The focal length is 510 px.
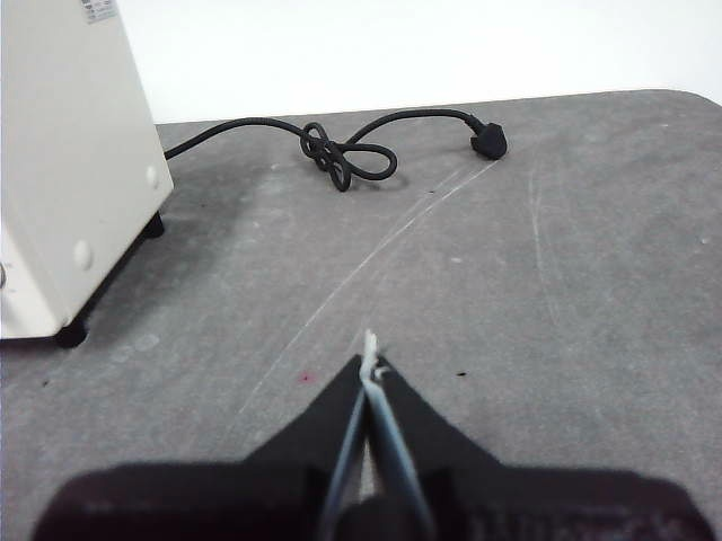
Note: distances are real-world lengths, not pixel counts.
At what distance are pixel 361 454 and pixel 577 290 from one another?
0.871 feet

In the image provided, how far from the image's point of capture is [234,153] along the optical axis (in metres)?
0.615

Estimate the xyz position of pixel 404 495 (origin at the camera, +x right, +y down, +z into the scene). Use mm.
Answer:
(6, 37, 82)

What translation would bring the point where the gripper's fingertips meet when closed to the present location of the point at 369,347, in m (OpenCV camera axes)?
(0.000, 0.018, 0.150)

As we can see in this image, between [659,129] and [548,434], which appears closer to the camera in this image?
[548,434]

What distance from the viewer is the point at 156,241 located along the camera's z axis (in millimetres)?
444

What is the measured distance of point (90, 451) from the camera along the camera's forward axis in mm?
261

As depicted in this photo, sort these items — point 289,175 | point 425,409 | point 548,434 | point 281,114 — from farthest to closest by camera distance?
point 281,114
point 289,175
point 548,434
point 425,409

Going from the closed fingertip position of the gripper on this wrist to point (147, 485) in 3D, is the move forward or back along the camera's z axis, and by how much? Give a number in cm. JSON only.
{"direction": "back", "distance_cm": 8.0}

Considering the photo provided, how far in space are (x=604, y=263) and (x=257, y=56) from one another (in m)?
0.526

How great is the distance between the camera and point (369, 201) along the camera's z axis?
48.2 centimetres

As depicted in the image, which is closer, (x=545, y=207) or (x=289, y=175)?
(x=545, y=207)

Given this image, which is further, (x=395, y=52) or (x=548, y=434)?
(x=395, y=52)

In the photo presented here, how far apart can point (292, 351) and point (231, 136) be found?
0.441 meters

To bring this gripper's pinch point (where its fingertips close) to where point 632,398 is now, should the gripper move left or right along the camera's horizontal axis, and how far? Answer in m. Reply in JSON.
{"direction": "right", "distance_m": 0.135}

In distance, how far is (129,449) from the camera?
260 mm

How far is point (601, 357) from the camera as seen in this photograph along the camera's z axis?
0.289 m

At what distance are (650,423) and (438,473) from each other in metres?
0.230

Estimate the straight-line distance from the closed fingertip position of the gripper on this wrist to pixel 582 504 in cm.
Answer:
8.4

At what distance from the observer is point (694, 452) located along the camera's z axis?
9.27 inches

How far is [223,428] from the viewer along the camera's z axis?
0.875 feet

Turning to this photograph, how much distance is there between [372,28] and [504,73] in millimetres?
186

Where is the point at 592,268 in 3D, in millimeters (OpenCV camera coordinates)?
(157, 0, 360)

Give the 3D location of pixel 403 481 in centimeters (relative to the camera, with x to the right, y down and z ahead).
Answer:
(0.5, 3.5, 8.3)

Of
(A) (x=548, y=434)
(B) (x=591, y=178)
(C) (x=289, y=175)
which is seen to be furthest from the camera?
(C) (x=289, y=175)

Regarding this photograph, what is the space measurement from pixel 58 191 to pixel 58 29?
0.097 m

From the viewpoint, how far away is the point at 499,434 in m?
0.252
